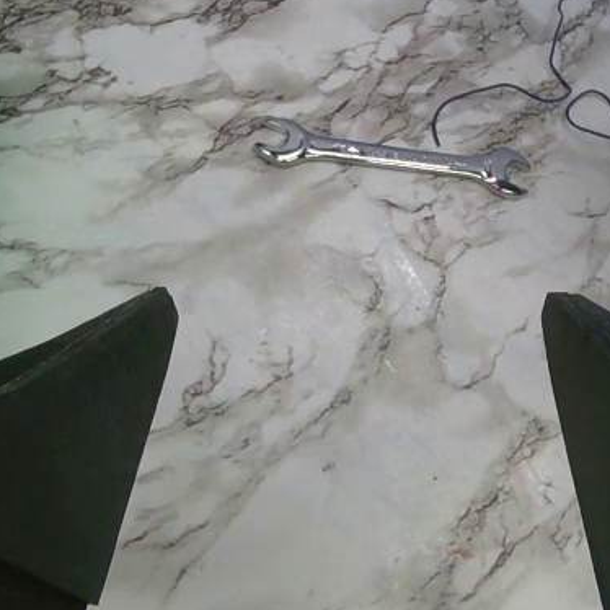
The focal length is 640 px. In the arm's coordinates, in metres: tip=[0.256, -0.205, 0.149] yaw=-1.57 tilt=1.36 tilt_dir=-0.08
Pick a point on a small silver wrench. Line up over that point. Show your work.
Small silver wrench: at (304, 145)
Going straight down, the gripper lands at: (265, 417)
Error right in the image ≈ 0.006 m
Error up in the image ≈ 0.128 m
Image right, in the arm's axes = (cos(yaw), sin(yaw)) = (cos(-1.57), sin(-1.57)) = (0.001, -1.000)
Image up, in the arm's axes = (-sin(yaw), cos(yaw)) = (1.000, 0.001)
Move = error right × image right + error up × image up = 0.006 × (0.001, -1.000) + 0.128 × (1.000, 0.001) = (0.128, -0.006) m
Goal = tip + move = (0.256, -0.205) + (0.128, -0.006) = (0.384, -0.211) m
Length of the move = √(0.128² + (-0.006)²) = 0.128 m
Lined up before the move (within 0.02 m)? 0.128 ≥ 0.02, so no
